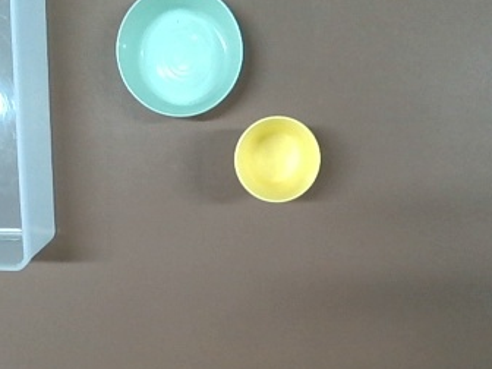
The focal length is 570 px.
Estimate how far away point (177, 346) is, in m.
0.633
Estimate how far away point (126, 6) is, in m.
0.568
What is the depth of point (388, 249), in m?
0.603
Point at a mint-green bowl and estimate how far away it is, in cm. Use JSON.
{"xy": [180, 46], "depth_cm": 57.2}
